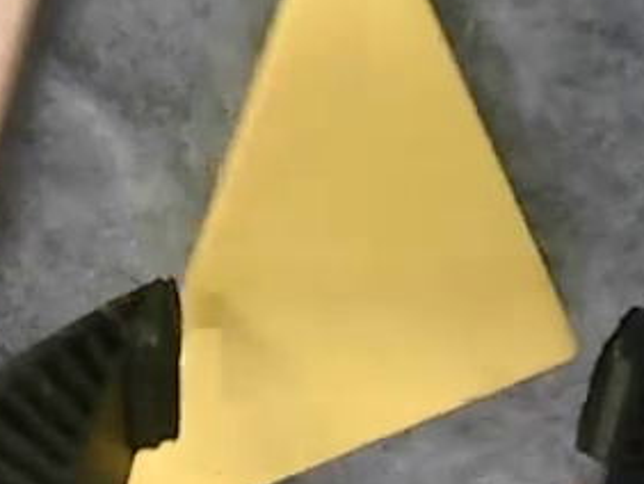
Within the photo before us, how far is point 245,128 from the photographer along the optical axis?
10.17 inches

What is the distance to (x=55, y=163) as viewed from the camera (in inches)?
10.47

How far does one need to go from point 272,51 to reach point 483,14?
5.2cm

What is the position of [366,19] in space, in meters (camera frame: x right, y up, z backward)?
(0.011, 0.053, -0.247)

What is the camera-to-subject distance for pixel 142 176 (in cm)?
27.0

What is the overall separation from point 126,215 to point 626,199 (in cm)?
13.1

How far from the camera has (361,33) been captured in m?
0.248

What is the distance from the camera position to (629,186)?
279mm

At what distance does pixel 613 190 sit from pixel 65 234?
0.145 m

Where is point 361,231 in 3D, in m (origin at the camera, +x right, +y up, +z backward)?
(0.010, 0.003, -0.273)

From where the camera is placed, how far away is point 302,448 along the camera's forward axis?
0.306 m

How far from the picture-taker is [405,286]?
0.926 ft

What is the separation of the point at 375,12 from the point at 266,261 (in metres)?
0.073

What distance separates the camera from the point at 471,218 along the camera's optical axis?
0.274 meters
